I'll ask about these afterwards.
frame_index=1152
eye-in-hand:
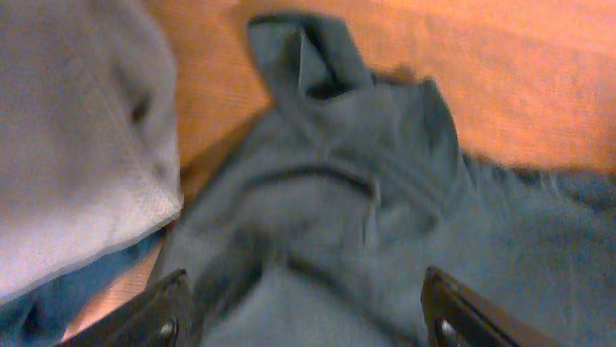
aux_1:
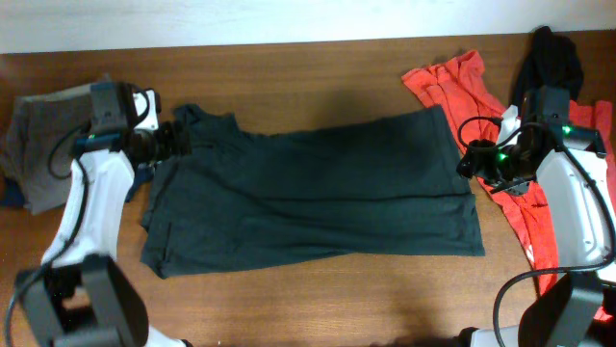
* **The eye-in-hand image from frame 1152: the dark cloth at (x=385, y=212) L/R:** right
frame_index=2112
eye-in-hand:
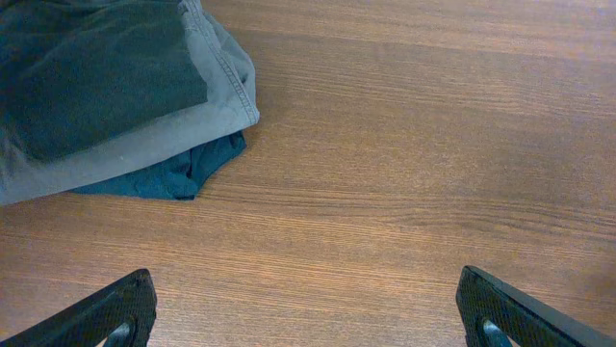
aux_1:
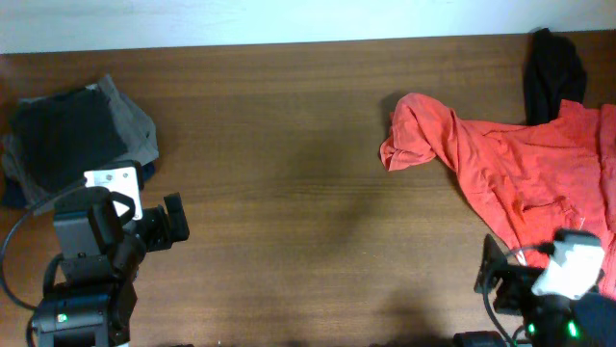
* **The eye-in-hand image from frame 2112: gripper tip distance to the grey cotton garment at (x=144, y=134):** 0.284 m
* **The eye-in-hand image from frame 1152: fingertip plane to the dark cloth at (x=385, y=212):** 0.130 m
